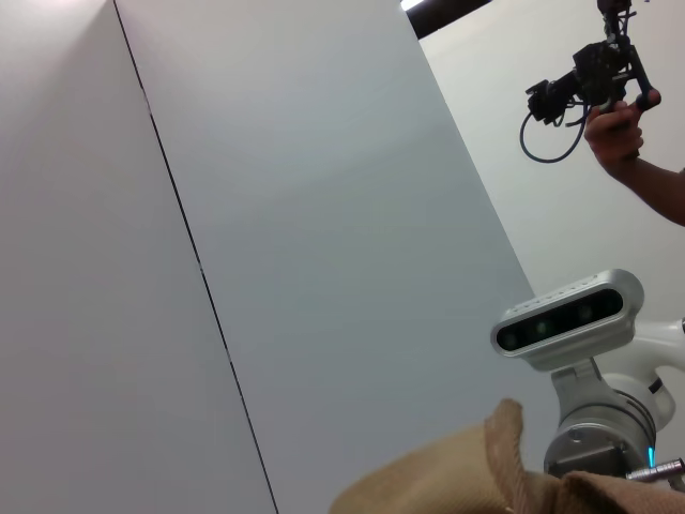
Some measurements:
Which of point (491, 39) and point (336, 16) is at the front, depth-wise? Point (336, 16)
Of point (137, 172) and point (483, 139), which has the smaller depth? Point (137, 172)
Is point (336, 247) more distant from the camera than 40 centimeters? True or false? True
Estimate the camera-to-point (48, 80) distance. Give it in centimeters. Around 81.2 centimeters
